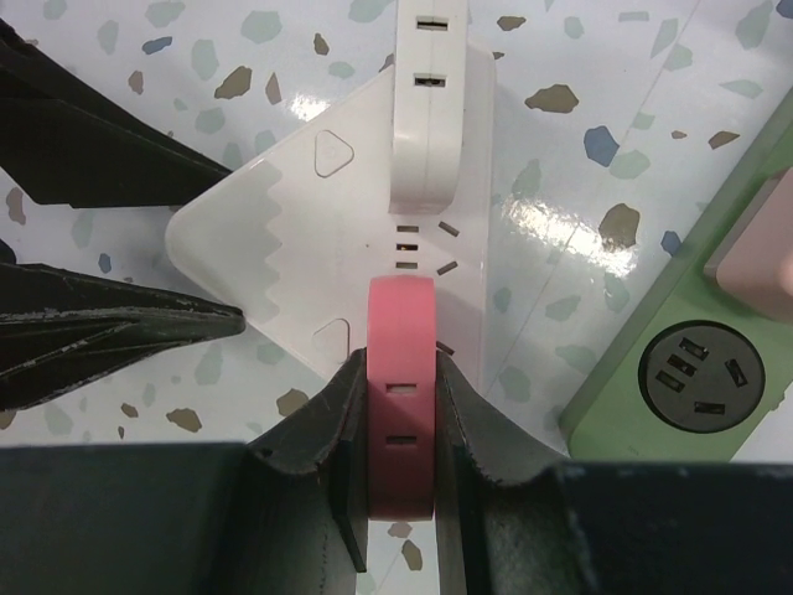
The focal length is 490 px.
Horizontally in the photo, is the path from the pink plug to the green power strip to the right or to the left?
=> right
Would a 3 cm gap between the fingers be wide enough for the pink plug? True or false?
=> true
